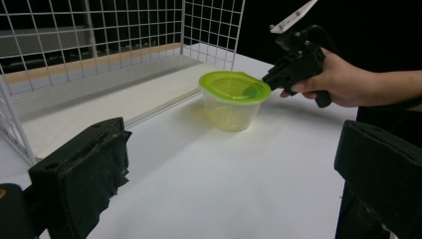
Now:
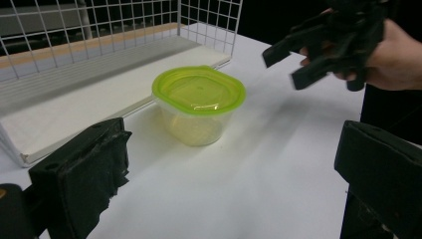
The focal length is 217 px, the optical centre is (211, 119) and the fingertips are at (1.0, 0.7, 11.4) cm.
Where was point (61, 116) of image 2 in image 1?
[72, 124]
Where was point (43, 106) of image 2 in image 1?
[56, 115]
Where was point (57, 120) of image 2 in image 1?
[69, 128]
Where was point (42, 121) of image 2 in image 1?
[55, 129]
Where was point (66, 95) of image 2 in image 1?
[77, 105]
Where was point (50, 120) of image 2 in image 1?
[62, 128]
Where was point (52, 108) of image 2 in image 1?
[64, 117]
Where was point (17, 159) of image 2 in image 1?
[32, 162]
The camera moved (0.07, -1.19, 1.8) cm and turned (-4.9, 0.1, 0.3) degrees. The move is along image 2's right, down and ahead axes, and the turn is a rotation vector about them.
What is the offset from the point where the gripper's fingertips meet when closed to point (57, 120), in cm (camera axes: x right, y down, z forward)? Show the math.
In image 1: (69, 128)
Lens distortion: small, but the parallax is too slight for a reliable depth
Estimated depth ≈ 24.4 cm
Right of the camera ≈ -17.5 cm
Down from the camera ≈ 0.1 cm
Offset = (right, down, depth) - fingertips = (-17.5, 0.1, 24.4) - (1.0, 0.7, 11.4) = (-18.5, -0.6, 13.0) cm
Is that point where the fingertips would close? no
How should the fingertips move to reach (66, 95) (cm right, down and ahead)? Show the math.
In image 1: (77, 105)
Lens distortion: small
Corrected for the turn = (77, 105) rotated by (4.9, -0.1, -0.3) degrees = (75, 87)
Parallax in x = 75 - 66 = 9 px, too small to triangulate
Estimated depth ≈ 28.3 cm
Right of the camera ≈ -19.1 cm
Down from the camera ≈ -3.3 cm
Offset = (right, down, depth) - fingertips = (-19.1, -3.3, 28.3) - (1.0, 0.7, 11.4) = (-20.1, -4.0, 16.9) cm
Is that point where the fingertips would close? no
